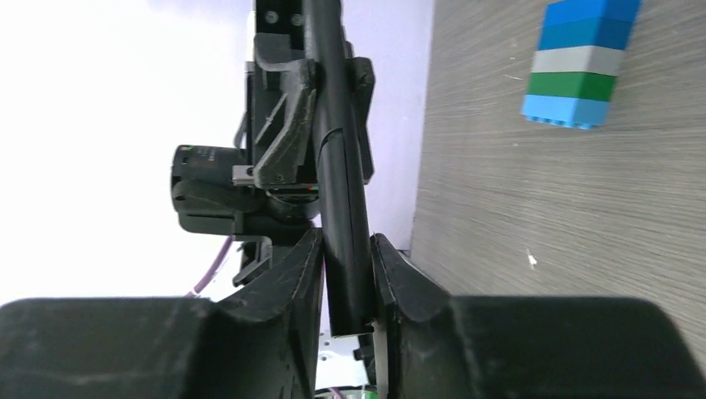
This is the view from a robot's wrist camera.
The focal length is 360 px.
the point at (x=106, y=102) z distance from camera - 62 centimetres
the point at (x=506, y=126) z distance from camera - 42 centimetres
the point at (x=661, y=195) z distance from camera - 24 centimetres
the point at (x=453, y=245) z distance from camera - 53 centimetres
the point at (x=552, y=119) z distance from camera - 30 centimetres
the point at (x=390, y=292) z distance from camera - 9 centimetres
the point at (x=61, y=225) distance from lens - 64 centimetres
